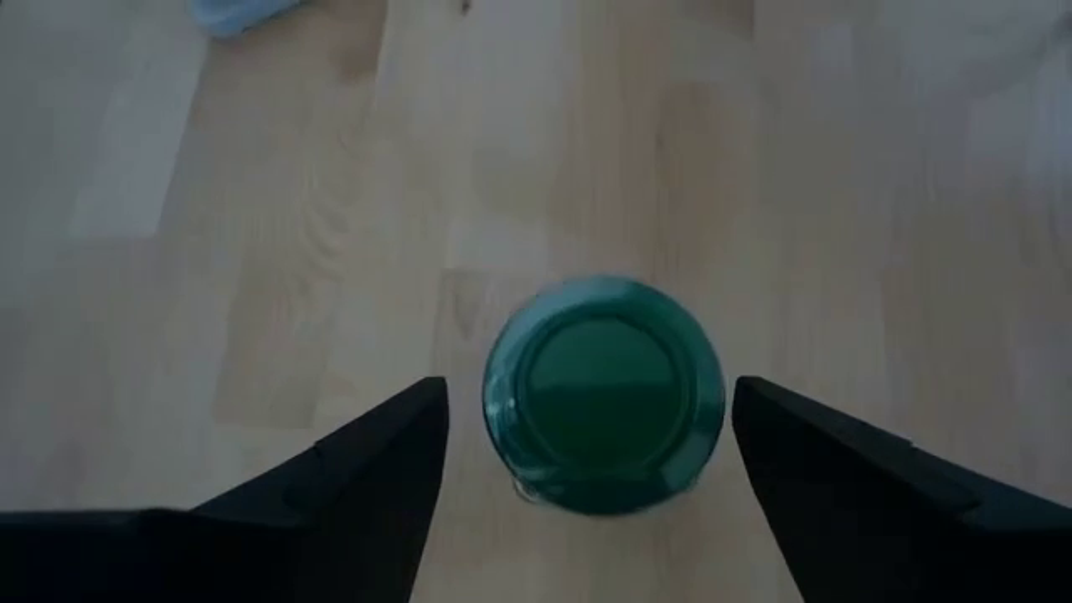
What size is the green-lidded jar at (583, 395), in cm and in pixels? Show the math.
Real size: about 4.5 cm
Endpoints: (483, 395), (724, 395)
Size in the image = 724 - 483 = 241 px
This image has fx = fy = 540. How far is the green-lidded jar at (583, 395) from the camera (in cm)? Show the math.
Distance = focal length * real size / size in the image = 540 * 4.5 / 241 = 10.1 cm
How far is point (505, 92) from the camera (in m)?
0.243
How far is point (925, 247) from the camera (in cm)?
21.2
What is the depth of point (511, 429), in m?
0.099
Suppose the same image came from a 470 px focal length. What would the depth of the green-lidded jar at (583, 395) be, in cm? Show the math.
Distance = focal length * real size / size in the image = 470 * 4.5 / 241 = 8.8 cm
